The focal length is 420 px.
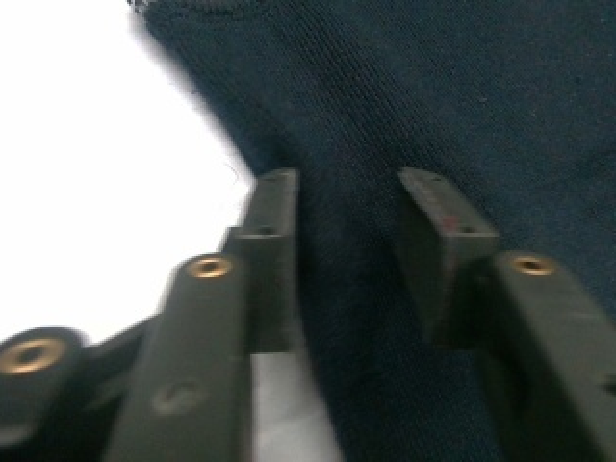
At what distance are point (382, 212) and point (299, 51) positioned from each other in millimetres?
57

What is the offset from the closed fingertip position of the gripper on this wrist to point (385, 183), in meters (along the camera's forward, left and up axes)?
(0.005, -0.011, 0.008)

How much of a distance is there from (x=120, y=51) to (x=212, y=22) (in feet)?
0.10

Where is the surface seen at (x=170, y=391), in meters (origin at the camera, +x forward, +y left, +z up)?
(0.051, 0.016, -0.019)

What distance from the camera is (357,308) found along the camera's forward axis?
102 millimetres

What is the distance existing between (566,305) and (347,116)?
0.252 ft

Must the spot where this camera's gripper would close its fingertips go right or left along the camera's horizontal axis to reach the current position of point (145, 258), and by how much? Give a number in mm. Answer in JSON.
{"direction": "left", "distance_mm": 51}

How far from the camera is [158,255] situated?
0.359ft

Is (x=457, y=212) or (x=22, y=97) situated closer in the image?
(x=457, y=212)

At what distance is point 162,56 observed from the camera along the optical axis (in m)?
0.13

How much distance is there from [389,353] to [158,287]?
60 millimetres

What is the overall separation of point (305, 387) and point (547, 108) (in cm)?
12.4

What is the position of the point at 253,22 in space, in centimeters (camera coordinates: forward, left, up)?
(13.2, 1.7, 6.6)

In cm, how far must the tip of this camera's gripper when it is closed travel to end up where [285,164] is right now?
2.1

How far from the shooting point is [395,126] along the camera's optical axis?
11.9 cm

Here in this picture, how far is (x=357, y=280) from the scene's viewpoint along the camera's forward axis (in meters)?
0.10

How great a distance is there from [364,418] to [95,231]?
0.08 meters

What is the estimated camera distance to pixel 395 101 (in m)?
0.12

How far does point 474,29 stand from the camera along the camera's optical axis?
0.15 meters

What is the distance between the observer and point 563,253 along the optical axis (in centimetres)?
11.7

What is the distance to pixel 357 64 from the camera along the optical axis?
4.95 inches

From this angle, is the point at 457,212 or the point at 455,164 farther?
the point at 455,164

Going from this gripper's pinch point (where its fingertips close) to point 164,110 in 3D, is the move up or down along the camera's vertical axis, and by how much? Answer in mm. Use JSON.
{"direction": "up", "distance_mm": 30}

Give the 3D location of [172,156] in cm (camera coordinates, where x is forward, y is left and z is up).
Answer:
(12.1, 3.8, 2.1)

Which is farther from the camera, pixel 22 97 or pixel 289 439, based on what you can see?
pixel 22 97
